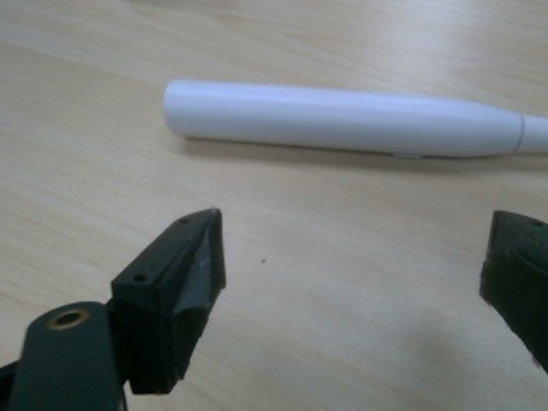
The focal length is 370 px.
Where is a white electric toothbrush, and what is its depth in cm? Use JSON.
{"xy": [343, 120], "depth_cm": 15.6}
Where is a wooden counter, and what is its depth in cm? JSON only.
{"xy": [86, 172], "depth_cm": 17.4}
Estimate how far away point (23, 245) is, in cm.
15.6
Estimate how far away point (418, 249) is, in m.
0.145
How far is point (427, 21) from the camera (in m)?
0.215
